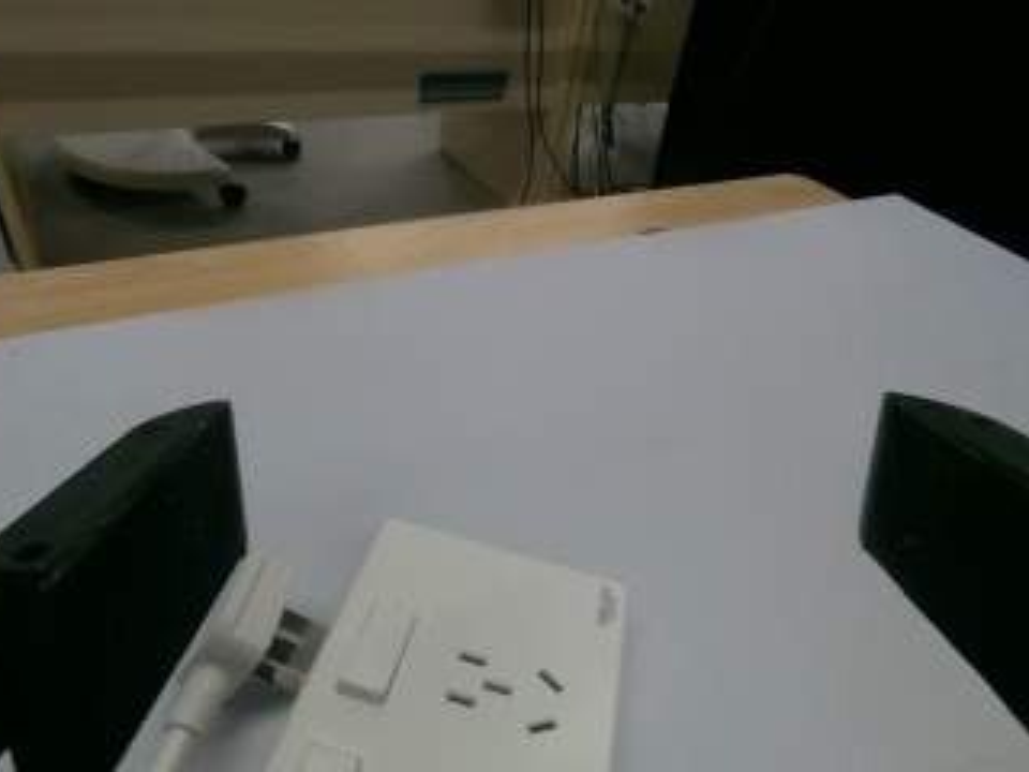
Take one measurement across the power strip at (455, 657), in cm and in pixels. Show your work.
Physical size ≈ 8.6 cm
Edge pixels: (325, 645), (620, 674)
Size in the image = √((620 − 325)² + (674 − 645)²) = 296 px
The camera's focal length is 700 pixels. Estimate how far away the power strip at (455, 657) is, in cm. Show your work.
Depth = focal length × physical size ÷ size in the image = 700 × 8.6 ÷ 296 = 20.3 cm
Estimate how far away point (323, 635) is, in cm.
21.8
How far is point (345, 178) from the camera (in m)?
1.968
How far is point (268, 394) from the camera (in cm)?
31.4
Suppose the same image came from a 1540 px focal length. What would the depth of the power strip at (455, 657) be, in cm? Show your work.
Depth = focal length × physical size ÷ size in the image = 1540 × 8.6 ÷ 296 = 44.7 cm
